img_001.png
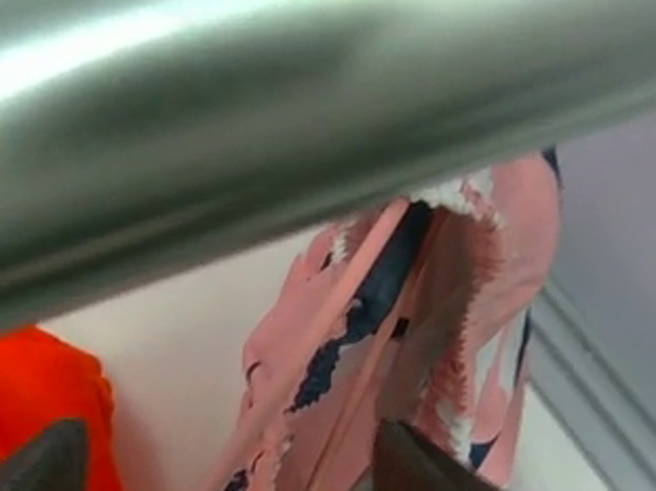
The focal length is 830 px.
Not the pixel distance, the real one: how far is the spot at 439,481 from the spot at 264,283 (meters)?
0.535 m
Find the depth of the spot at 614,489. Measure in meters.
0.557 m
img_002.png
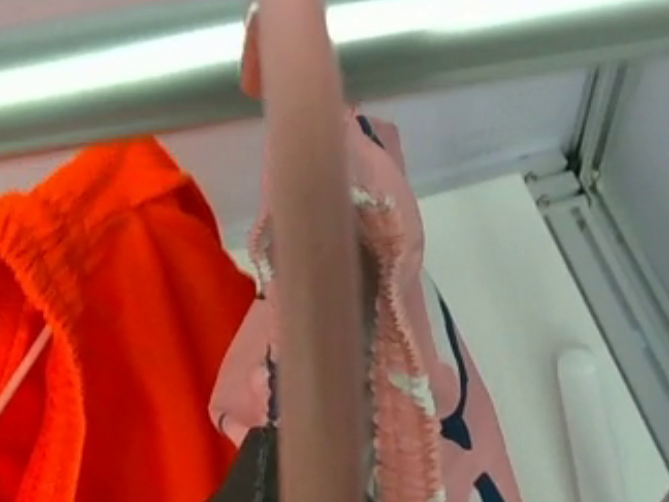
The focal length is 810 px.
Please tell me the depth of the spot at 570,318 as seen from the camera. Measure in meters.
0.678 m
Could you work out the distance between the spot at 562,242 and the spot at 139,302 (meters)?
0.465 m
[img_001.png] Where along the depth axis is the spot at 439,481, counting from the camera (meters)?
0.110 m
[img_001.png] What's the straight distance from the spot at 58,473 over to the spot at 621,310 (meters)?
0.547 m
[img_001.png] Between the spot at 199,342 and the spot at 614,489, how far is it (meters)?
0.306 m
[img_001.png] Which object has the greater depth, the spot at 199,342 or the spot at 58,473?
the spot at 199,342
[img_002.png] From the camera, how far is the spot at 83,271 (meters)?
0.328 m
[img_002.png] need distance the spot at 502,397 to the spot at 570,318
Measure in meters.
0.093 m
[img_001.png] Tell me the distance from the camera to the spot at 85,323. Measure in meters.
0.625 m
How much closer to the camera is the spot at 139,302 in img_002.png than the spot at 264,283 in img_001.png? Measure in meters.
0.269 m
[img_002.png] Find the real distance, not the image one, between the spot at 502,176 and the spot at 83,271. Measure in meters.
0.522 m
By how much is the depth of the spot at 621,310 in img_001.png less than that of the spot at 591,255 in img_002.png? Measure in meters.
0.121 m
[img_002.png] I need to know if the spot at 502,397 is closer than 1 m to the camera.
yes
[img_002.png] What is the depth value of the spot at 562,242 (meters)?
0.732 m
